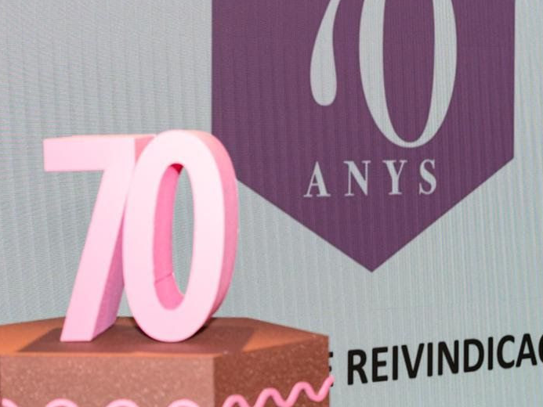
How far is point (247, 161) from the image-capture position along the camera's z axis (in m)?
3.22

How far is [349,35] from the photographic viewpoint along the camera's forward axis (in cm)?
335

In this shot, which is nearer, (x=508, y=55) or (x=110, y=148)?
(x=110, y=148)

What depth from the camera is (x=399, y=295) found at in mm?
3405

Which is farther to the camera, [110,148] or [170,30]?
[170,30]

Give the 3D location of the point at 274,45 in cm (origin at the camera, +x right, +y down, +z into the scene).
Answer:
(1, -36, 326)

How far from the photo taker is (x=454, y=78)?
3.49m

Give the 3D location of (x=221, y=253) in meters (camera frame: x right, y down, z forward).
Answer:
(-0.07, 0.07, 1.93)

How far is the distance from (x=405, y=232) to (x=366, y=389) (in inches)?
15.3

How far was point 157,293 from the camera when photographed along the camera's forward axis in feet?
6.40

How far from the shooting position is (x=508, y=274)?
11.7 ft

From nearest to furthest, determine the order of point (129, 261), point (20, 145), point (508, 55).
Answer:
point (129, 261) < point (20, 145) < point (508, 55)

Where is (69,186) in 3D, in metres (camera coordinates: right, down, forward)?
(-0.42, -0.04, 3.05)

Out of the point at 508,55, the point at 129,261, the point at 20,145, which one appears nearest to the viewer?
the point at 129,261

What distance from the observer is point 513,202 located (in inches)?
141

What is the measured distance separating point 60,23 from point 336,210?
2.52ft

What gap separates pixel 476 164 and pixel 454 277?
0.95 ft

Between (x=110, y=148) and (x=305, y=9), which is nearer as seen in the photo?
(x=110, y=148)

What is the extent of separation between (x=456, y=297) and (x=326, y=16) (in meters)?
0.76

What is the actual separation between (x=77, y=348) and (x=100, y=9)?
4.37ft

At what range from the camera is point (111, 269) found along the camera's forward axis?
2.00m

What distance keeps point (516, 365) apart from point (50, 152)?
183 cm

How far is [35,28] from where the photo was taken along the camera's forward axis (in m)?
3.01
